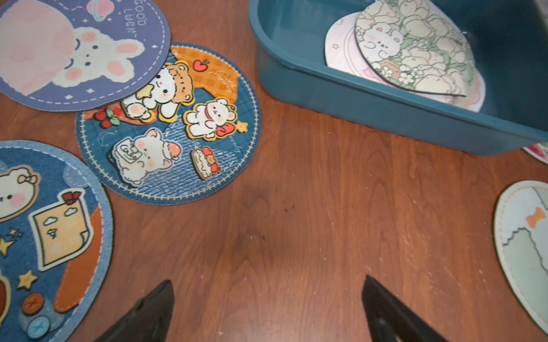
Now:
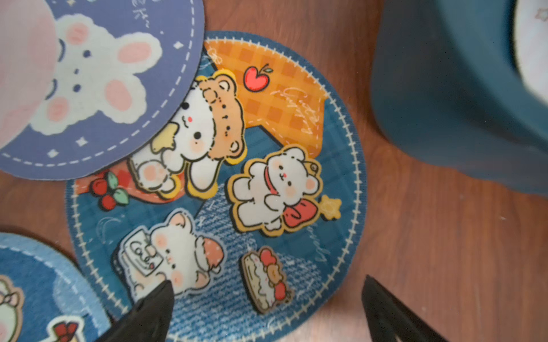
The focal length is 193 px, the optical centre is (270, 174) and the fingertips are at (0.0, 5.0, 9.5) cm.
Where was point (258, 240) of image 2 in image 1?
[201, 142]
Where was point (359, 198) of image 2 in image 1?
[257, 122]
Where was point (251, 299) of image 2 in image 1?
[197, 172]
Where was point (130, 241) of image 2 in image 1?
[120, 145]
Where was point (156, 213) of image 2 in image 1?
[138, 130]
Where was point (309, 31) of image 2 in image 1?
[230, 46]
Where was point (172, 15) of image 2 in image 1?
[151, 32]
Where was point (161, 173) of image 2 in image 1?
[142, 109]
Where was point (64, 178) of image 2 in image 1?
[76, 109]
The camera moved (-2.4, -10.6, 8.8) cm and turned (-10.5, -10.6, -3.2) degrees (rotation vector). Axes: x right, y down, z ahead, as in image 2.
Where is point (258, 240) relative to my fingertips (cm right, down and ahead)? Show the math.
Same point in image 1: (201, 142)
Lens distortion: small
Corrected for the turn = (201, 142) rotated by (10.5, 10.6, 3.2) degrees = (240, 104)
Parallax in y = 104 - 240 = -136 px
Pixels from centre = 104 - 174 = -70 px
Depth = (focal length · move down - pixels from centre · move ahead) / parallax = (193 · (-10.6) - (-70) · 8.8) / (-136) = (-2045.8 - (-616)) / (-136) = -1429.8 / (-136) = 10.5 cm
Right of the camera ≈ -0.6 cm
Down from the camera ≈ 3.3 cm
Offset = (right, down, depth) - fingertips = (-0.6, 3.3, 10.5) - (0.0, 5.0, 9.5) = (-0.6, -1.7, 1.0) cm
Between the fingers? no
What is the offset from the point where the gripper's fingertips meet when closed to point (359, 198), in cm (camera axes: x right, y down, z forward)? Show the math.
Same point in image 1: (257, 122)
Lens distortion: small
Corrected for the turn = (257, 122) rotated by (10.5, 10.6, 3.2) degrees = (297, 81)
Parallax in y = 81 - 198 = -117 px
Pixels from centre = 81 - 174 = -93 px
Depth = (focal length · move down - pixels from centre · move ahead) / parallax = (193 · (-10.6) - (-93) · 8.8) / (-117) = (-2045.8 - (-818.4)) / (-117) = -1227.4 / (-117) = 10.5 cm
Right of the camera = (x - centre x) · depth / focal length = (359 - 270) · 10.5 / 193 = 4.8 cm
Down from the camera = (y - centre y) · depth / focal length = (198 - 174) · 10.5 / 193 = 1.3 cm
Offset = (right, down, depth) - fingertips = (4.8, 1.3, 10.5) - (0.0, 5.0, 9.5) = (4.8, -3.7, 1.0) cm
Between the fingers? no
